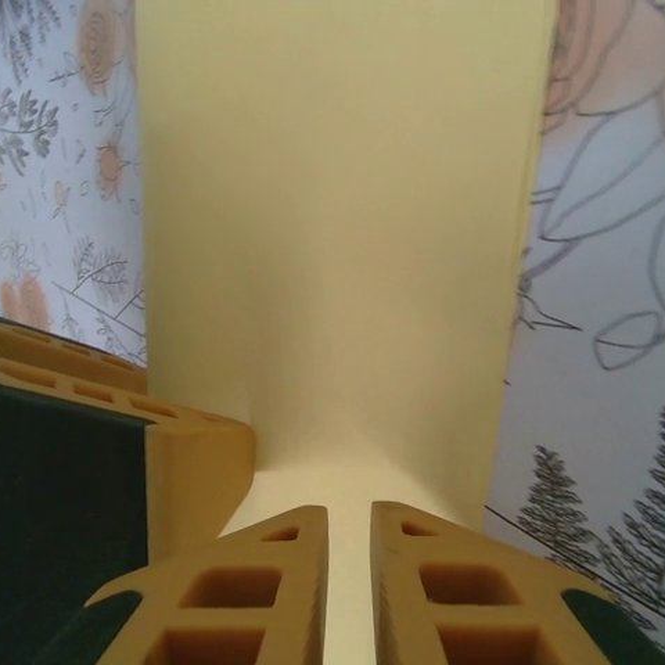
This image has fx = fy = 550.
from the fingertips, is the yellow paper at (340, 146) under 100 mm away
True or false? true
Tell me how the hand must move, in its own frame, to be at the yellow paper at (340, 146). 2 mm left / 58 mm up / 40 mm forward
